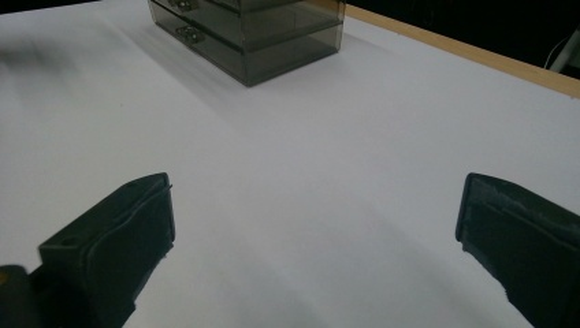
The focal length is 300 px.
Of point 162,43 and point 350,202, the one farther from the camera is point 162,43.
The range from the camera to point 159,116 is 25.9 centimetres.
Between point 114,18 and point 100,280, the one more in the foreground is point 100,280.
